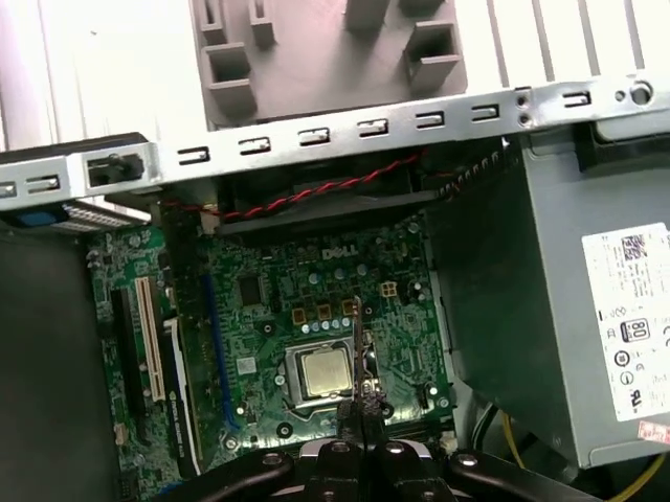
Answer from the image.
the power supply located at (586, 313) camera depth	171 mm.
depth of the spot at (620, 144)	162 mm.
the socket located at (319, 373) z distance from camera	299 mm.
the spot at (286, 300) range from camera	306 mm.
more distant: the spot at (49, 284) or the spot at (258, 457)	The spot at (49, 284).
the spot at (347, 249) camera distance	309 mm.
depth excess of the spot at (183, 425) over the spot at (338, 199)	63 mm.
